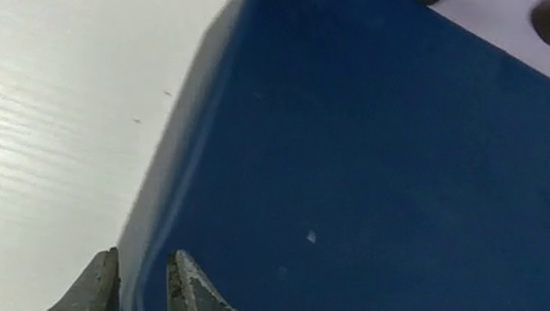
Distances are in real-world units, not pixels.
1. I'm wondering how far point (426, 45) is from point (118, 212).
144 mm.
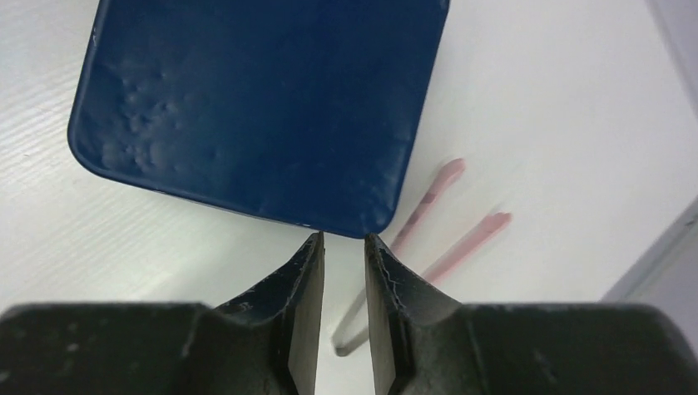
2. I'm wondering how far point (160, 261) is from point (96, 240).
42 mm.
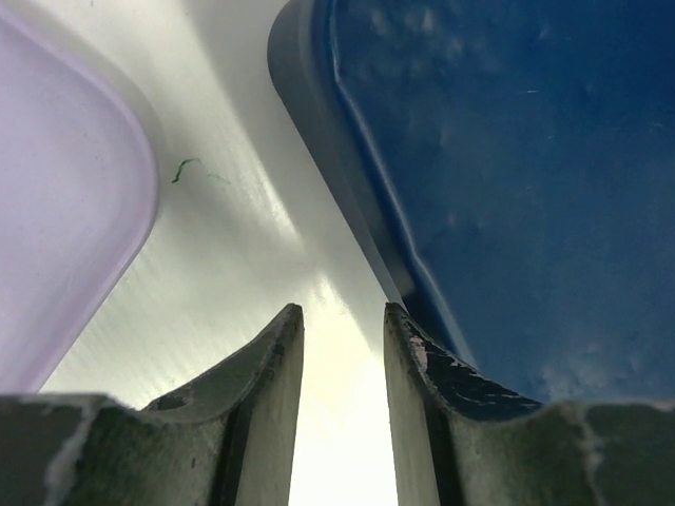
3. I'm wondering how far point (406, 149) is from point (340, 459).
142 mm.
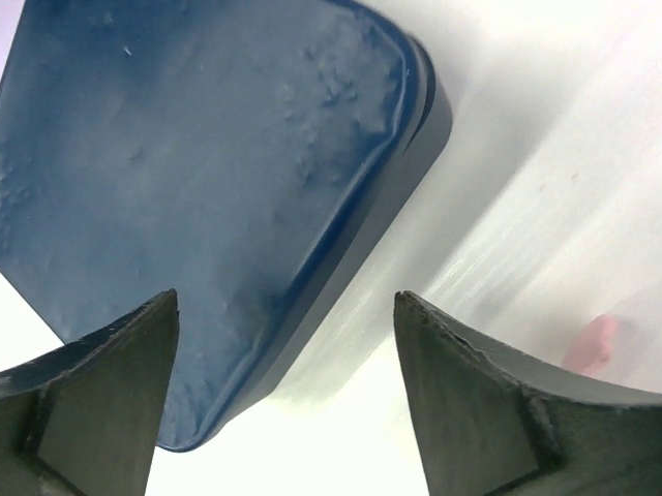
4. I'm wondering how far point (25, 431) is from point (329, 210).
104 mm.
